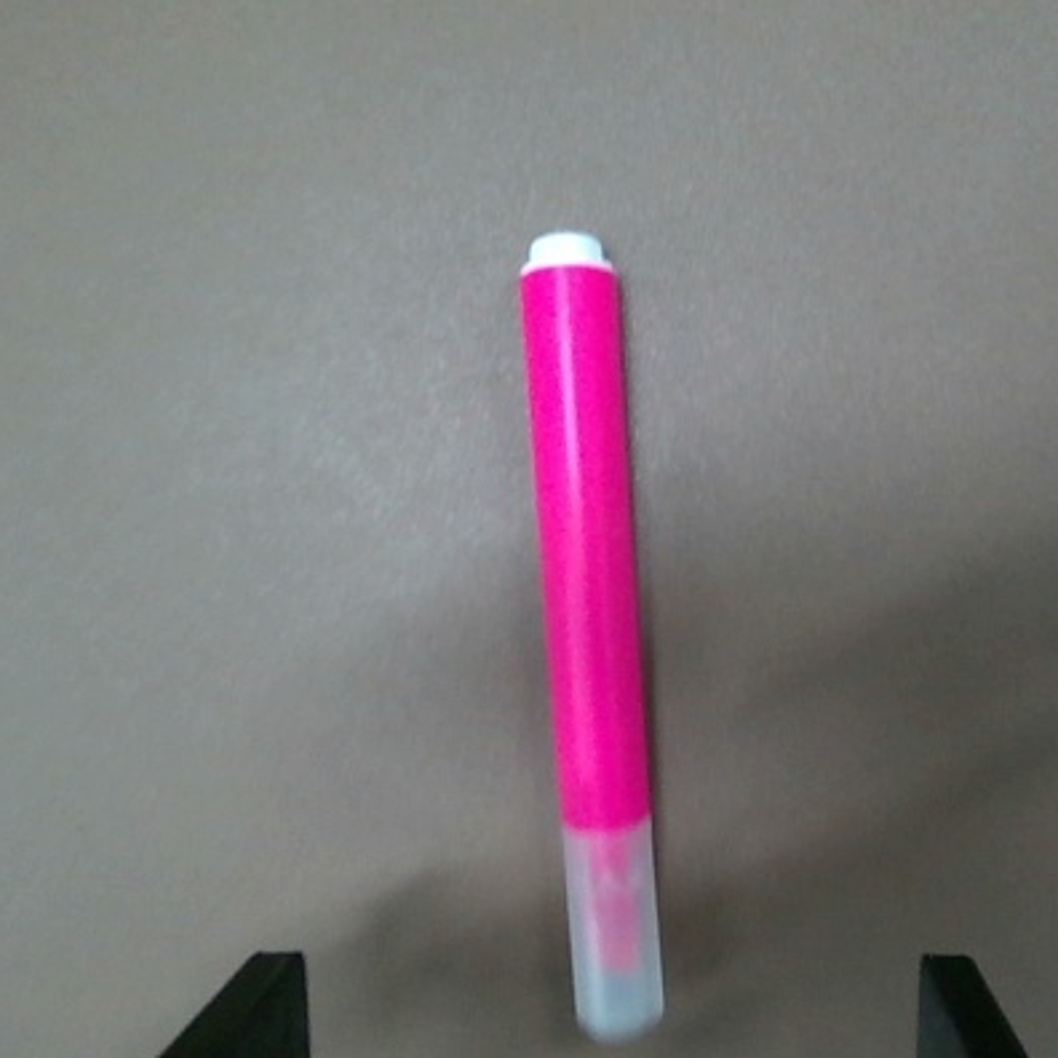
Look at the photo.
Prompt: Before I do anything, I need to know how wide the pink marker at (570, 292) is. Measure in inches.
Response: Probably around 0.5in.

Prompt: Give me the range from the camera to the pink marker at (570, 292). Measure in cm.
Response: It's about 15.1cm away.

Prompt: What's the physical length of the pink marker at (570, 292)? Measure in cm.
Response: Probably 12.6cm.

